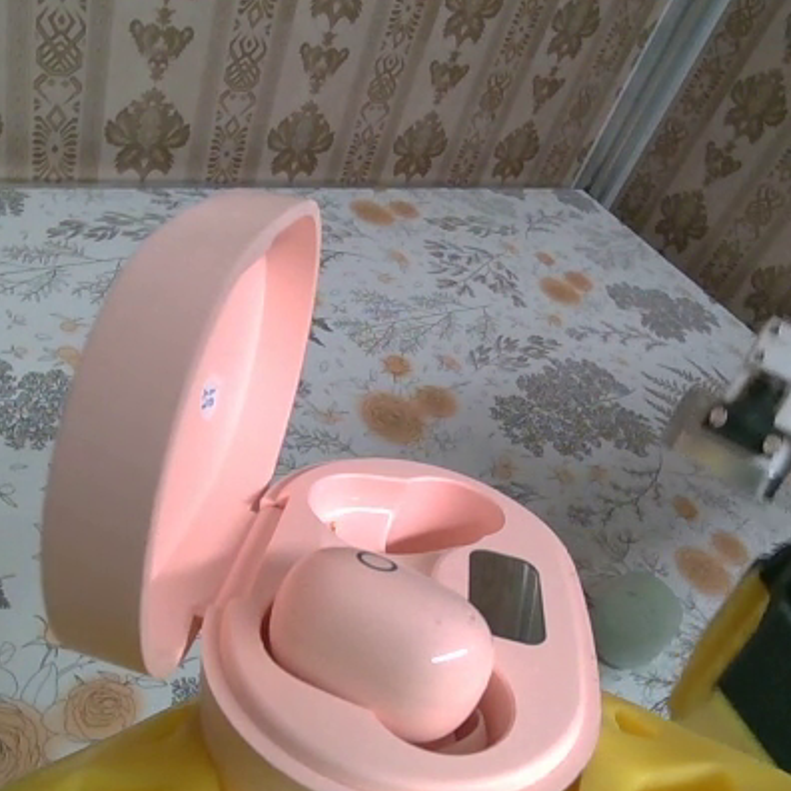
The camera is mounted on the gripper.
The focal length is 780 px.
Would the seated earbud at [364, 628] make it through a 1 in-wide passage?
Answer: Yes.
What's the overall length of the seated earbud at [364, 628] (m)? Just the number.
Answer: 0.020
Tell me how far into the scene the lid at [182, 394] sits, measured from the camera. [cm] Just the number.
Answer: 6.0
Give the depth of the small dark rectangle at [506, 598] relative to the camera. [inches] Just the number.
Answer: 3.3
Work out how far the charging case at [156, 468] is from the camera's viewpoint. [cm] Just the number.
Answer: 6.0
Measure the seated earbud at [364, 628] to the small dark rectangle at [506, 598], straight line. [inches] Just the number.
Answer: 0.9
